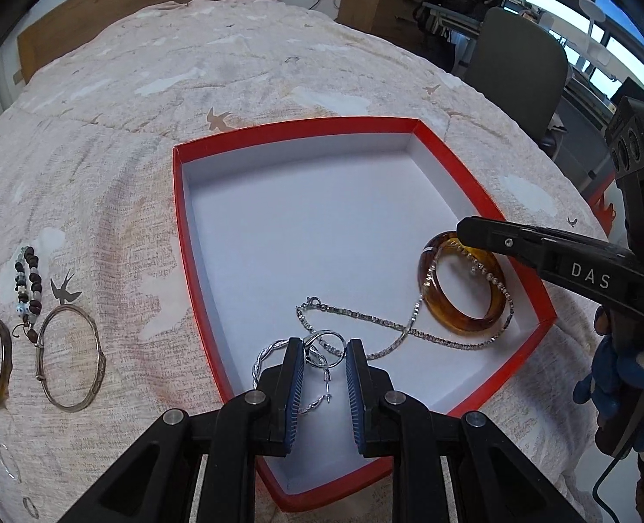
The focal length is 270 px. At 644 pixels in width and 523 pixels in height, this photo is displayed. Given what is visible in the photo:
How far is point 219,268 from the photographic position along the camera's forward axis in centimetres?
14.7

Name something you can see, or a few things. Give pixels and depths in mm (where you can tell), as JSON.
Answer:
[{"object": "beaded bracelet", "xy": [30, 282]}, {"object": "silver chain", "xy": [362, 315]}, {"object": "silver bangle", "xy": [71, 358]}, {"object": "amber bangle", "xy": [463, 321]}, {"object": "chair", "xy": [518, 70]}, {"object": "white floor", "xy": [318, 226], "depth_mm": 175}]

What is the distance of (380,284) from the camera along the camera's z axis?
0.529ft

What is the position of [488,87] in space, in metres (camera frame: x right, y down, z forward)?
(0.632, -0.683, 0.716)

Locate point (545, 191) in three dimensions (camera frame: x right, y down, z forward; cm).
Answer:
(31.0, -10.5, 26.6)

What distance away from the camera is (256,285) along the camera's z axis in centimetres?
14.7

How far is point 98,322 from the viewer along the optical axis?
0.115 metres

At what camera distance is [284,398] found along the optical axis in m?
0.078

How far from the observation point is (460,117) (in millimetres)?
326

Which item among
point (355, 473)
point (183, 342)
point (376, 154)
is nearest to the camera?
point (355, 473)

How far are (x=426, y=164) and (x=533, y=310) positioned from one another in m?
0.155

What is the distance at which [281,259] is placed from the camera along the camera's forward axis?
15.7cm

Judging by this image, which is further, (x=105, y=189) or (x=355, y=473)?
(x=105, y=189)

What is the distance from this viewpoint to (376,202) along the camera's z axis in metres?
0.197

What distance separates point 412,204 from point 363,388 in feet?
0.528

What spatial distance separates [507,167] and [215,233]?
1.114ft

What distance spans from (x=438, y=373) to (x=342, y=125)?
0.187 metres

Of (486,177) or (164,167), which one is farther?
(486,177)
